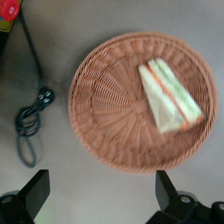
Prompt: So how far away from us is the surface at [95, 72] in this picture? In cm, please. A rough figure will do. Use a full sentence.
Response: The surface at [95, 72] sits 38 centimeters from the camera.

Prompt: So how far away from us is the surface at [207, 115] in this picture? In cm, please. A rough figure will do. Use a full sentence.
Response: The surface at [207, 115] sits 35 centimeters from the camera.

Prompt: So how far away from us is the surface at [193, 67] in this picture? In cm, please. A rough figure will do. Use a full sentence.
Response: The surface at [193, 67] sits 34 centimeters from the camera.

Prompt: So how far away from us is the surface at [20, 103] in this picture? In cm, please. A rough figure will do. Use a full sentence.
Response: The surface at [20, 103] sits 44 centimeters from the camera.

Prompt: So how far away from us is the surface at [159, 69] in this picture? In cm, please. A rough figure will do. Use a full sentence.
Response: The surface at [159, 69] sits 34 centimeters from the camera.

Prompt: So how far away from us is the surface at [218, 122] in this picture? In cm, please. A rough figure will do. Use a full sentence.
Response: The surface at [218, 122] sits 41 centimeters from the camera.

